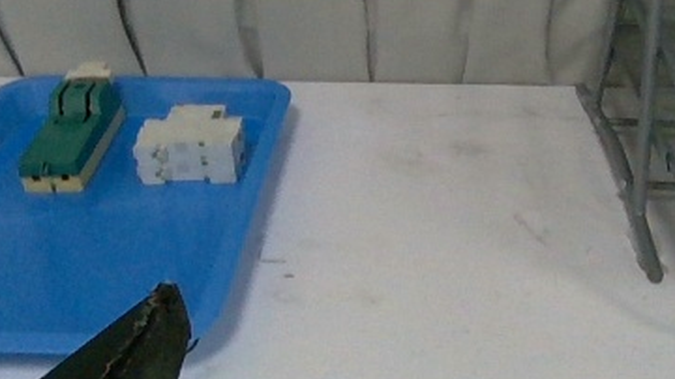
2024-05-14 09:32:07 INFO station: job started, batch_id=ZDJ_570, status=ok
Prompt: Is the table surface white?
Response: Yes, the table surface is white.

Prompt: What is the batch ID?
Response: ZDJ_570

Prompt: The green-and-beige block at [72, 136] width, in cm?
Response: 5.4 cm

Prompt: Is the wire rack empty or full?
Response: It looks empty

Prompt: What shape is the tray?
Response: The tray looks rectangular with rounded corners.

